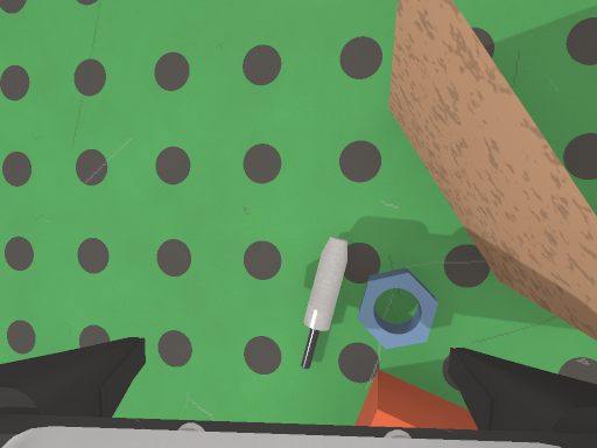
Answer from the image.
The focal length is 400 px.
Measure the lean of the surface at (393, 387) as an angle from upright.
approximately 0 deg
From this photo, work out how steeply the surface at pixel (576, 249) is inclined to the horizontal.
approximately 90 deg
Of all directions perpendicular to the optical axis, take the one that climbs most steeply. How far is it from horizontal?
approximately 12 deg
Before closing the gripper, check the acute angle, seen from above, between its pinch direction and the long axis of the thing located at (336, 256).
approximately 77 deg
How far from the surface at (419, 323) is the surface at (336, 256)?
approximately 4cm
